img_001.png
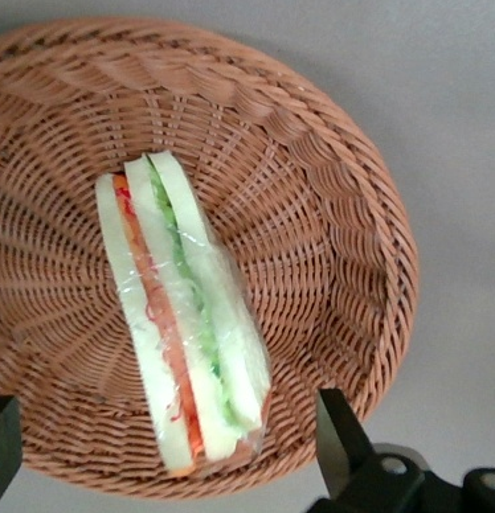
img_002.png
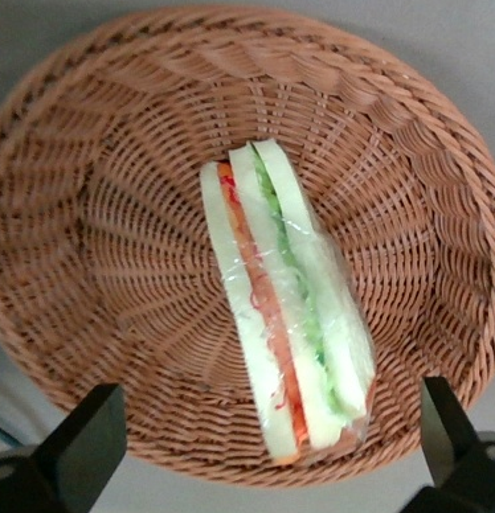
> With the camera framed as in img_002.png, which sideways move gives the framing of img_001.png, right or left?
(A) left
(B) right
(B) right
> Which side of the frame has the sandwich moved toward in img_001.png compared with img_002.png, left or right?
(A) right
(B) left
(B) left
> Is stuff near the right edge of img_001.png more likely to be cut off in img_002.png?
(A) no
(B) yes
(B) yes
